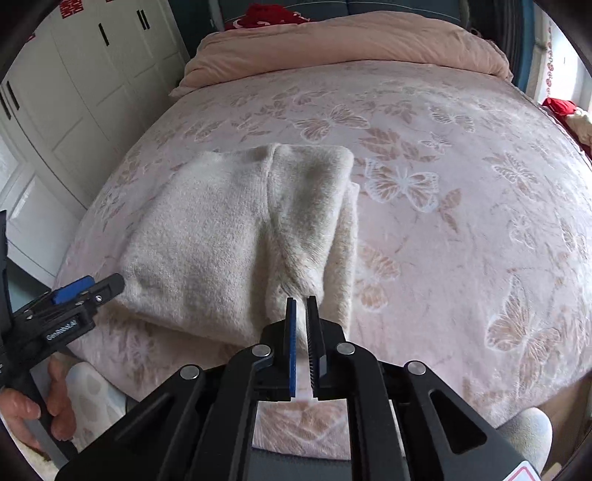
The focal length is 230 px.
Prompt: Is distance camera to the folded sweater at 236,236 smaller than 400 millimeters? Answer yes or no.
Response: yes

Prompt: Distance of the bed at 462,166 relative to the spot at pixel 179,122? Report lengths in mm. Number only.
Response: 732

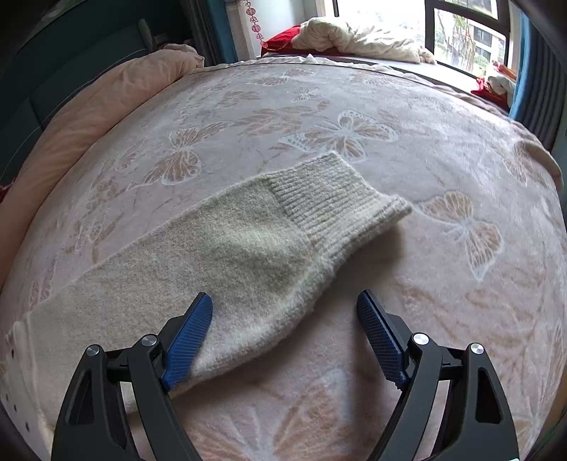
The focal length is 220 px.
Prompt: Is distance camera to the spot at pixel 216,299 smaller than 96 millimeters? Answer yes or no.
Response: no

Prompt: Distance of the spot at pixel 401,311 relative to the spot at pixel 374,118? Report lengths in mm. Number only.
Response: 224

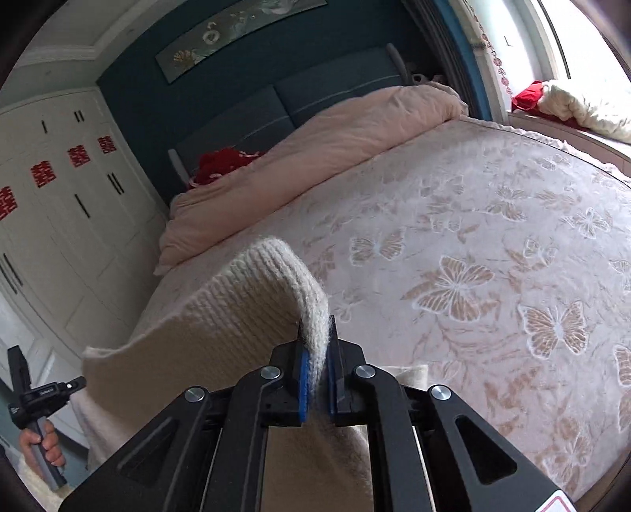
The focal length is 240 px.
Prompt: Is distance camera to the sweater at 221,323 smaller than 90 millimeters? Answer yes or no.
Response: no

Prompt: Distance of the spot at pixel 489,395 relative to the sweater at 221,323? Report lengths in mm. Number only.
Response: 273

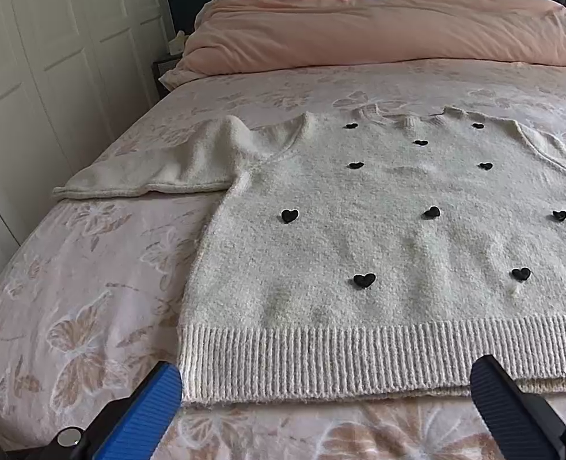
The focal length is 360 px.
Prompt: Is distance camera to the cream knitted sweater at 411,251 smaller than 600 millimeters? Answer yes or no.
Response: yes

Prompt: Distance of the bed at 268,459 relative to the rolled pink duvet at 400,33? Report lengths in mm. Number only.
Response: 1075

